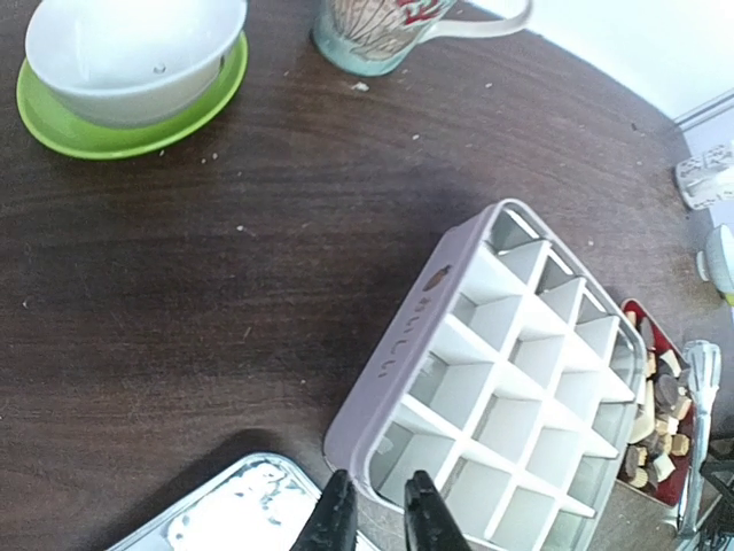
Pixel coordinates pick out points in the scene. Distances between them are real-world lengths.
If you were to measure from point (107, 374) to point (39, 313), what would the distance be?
0.051 m

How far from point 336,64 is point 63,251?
0.220 metres

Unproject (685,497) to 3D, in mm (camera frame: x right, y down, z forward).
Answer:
(405, 277, 343)

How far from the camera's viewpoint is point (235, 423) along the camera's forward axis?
18.1cm

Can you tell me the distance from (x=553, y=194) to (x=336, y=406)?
0.264m

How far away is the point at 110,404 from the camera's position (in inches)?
6.15

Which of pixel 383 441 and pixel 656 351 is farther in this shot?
pixel 656 351

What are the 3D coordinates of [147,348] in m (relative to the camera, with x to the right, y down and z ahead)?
(-0.116, 0.031, 0.171)

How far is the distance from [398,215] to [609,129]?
370mm

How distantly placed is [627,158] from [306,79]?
42.0 centimetres

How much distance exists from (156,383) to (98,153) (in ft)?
0.408

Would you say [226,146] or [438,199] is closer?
[226,146]

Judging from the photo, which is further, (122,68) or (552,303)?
(552,303)

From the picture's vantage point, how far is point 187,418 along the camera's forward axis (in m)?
0.172

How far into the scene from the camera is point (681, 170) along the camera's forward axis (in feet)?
1.568

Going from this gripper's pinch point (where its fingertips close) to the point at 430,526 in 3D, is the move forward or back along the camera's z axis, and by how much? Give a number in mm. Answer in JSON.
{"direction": "back", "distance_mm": 27}

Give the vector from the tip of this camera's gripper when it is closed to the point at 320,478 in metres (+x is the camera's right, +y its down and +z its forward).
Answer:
(-0.032, 0.052, 0.099)

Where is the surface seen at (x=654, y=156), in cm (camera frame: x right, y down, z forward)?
(43.0, -20.1, 46.9)

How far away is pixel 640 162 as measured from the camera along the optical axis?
436mm

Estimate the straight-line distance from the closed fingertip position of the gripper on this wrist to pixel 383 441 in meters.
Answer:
0.118

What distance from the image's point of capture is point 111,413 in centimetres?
15.5

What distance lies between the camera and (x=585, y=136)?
377mm

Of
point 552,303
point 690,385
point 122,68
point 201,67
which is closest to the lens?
point 201,67

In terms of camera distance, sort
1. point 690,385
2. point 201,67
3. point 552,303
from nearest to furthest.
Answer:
point 201,67 < point 552,303 < point 690,385

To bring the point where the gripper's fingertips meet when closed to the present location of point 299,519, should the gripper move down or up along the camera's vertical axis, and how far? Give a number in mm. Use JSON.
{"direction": "down", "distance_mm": 72}

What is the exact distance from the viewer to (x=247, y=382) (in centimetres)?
18.9

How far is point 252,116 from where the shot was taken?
0.219 m
